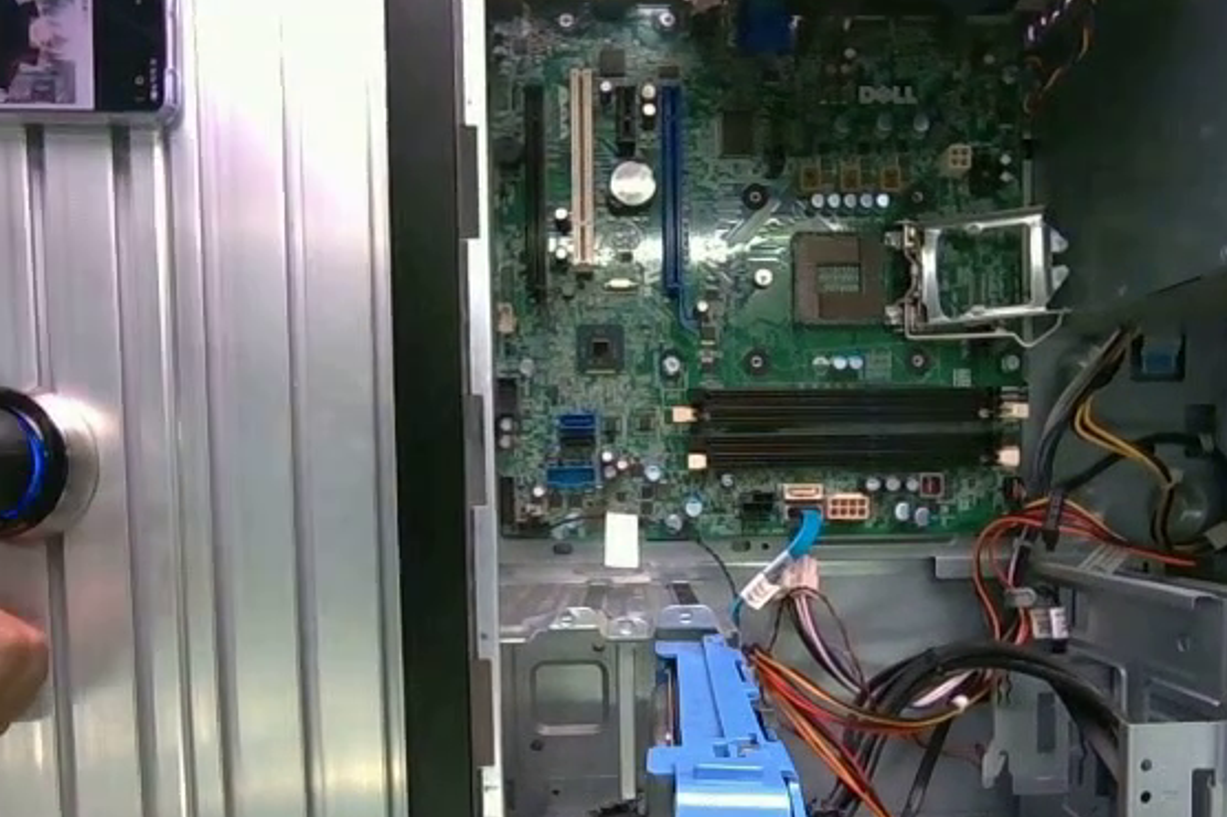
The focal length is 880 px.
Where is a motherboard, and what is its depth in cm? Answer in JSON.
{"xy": [724, 356], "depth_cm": 40.2}
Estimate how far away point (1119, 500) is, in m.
0.42
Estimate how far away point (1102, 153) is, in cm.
34.6
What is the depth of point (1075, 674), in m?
0.33
